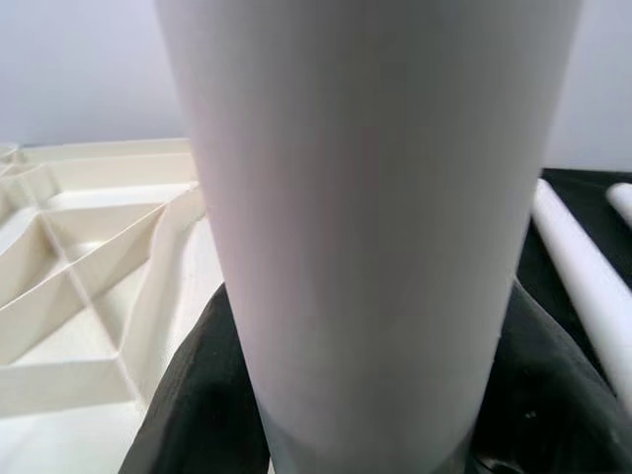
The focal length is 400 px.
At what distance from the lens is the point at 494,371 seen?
61 millimetres

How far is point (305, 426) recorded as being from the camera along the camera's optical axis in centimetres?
5.8

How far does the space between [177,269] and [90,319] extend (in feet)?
0.236

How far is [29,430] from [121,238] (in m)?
0.148

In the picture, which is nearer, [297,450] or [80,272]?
[297,450]

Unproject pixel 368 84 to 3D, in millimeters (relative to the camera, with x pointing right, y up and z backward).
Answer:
(5, 16, -43)

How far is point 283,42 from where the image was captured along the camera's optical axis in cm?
4.2

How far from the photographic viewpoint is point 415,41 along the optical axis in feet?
0.135

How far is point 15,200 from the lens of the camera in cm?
38.4

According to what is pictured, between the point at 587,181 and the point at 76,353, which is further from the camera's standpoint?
the point at 587,181

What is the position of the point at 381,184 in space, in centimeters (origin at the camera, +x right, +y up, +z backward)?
(0.8, 0.6, -4.8)

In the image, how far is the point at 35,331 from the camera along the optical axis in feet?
0.784

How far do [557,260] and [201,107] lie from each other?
0.321 metres

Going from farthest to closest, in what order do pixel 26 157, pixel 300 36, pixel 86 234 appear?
1. pixel 26 157
2. pixel 86 234
3. pixel 300 36

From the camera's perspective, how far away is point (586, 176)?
0.422 m

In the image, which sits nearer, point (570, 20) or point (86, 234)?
point (570, 20)

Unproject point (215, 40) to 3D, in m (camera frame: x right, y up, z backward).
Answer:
(-0.011, 0.021, -0.044)

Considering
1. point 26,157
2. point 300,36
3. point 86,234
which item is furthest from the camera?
point 26,157

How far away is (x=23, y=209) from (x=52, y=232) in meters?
0.071

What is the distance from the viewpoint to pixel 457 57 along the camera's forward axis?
0.138 feet

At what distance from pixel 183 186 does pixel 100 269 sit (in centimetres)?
15.6

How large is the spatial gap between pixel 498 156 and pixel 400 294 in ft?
0.072

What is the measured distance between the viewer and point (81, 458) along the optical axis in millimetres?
181
